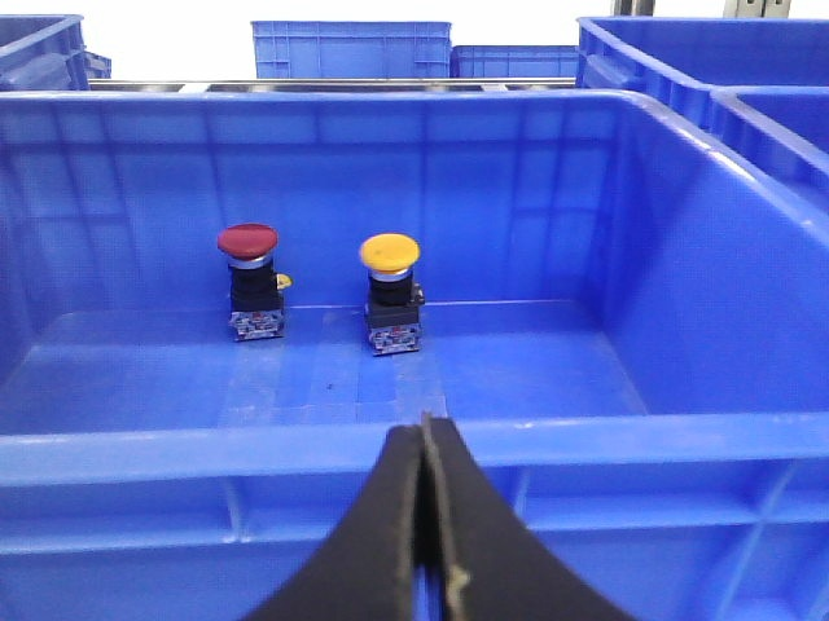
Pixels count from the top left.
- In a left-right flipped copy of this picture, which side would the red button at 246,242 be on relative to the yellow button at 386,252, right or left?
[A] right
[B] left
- [A]
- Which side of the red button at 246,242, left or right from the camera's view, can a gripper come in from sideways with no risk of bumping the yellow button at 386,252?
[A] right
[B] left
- [B]
